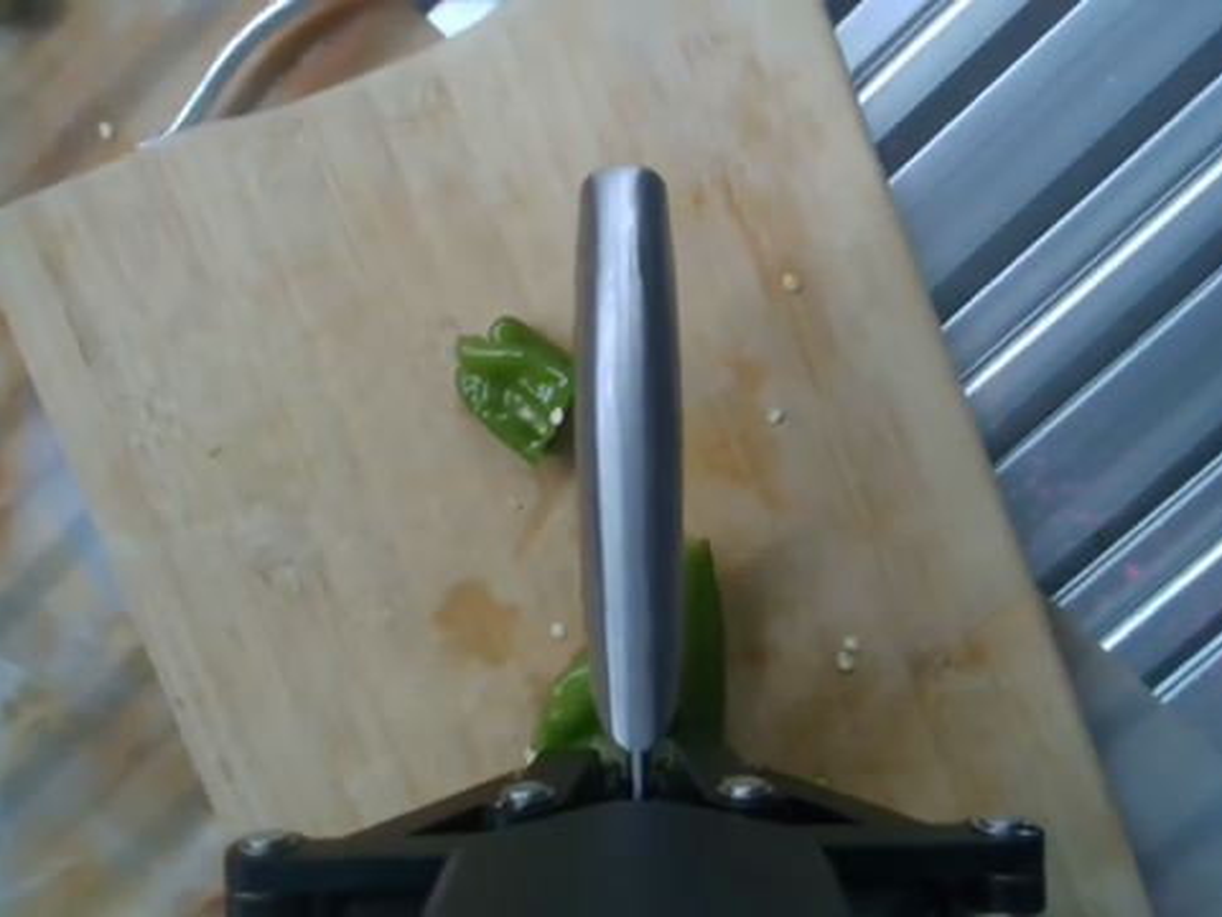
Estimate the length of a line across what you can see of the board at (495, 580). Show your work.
Actual size ≈ 23.4 cm
Edges: (172, 699), (965, 407)
Size in pixels = √((965 − 172)² + (699 − 407)²) = 845 px
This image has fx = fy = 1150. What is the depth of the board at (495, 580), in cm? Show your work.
Distance = focal length × actual size ÷ size in pixels = 1150 × 23.4 ÷ 845 = 31.8 cm
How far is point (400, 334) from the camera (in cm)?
31.2
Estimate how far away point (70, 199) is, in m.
0.316
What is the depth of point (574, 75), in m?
0.303
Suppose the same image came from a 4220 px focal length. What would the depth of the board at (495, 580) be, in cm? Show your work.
Distance = focal length × actual size ÷ size in pixels = 4220 × 23.4 ÷ 845 = 116.9 cm
